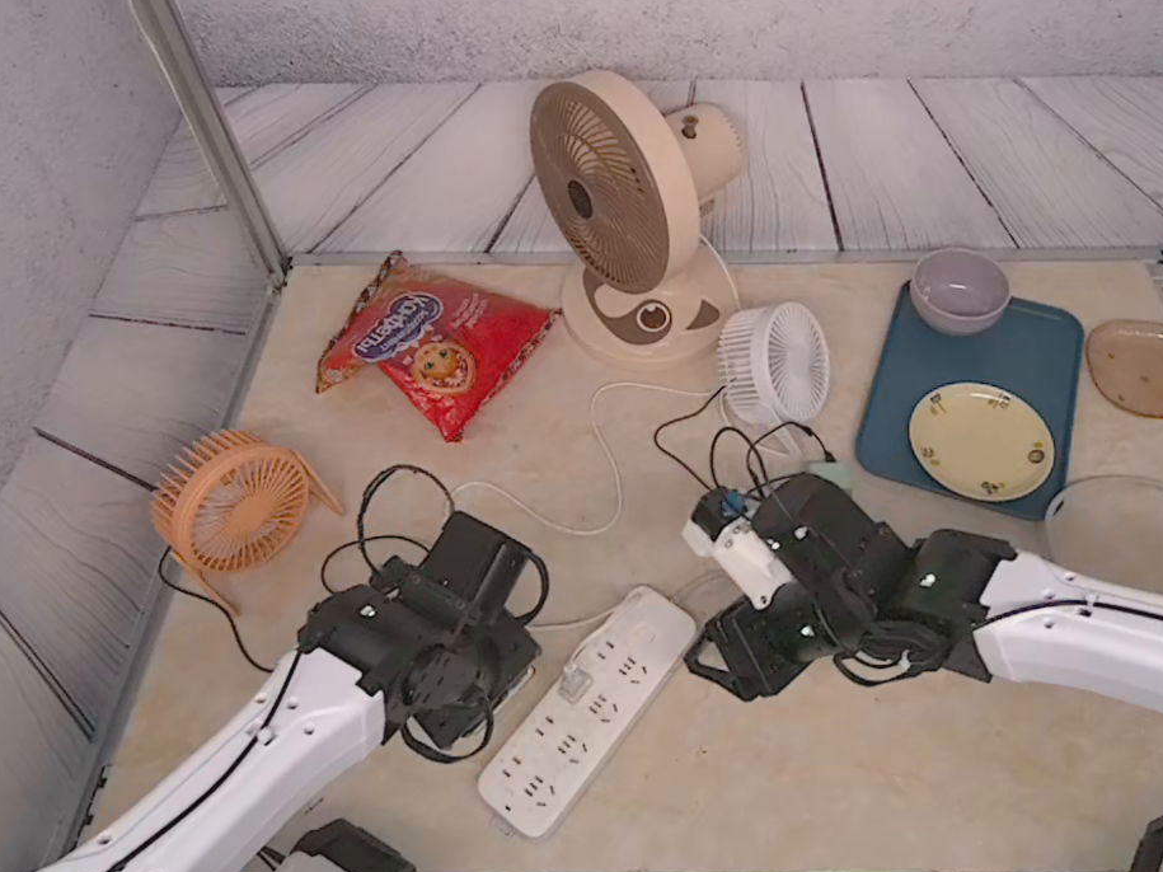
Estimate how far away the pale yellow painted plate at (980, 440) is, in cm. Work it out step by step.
Edge pixels: (908, 440), (1053, 440)
True size ≈ 15.6 cm
Size in pixels = 1053 − 908 = 145 px
Focal length ≈ 960 px
Distance from the camera = focal length × true size ÷ size in pixels = 960 × 15.6 ÷ 145 = 103.3 cm
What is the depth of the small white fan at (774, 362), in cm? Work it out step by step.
Edge pixels: (721, 326), (827, 398)
True size ≈ 14.1 cm
Size in pixels = √((827 − 721)² + (398 − 326)²) = 128 px
Distance from the camera = focal length × true size ÷ size in pixels = 960 × 14.1 ÷ 128 = 105.8 cm
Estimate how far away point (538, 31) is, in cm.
103.5
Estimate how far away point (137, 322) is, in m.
0.968
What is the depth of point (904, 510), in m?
1.023
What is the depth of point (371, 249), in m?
1.265
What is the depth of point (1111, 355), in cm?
113.5
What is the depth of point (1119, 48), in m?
1.051
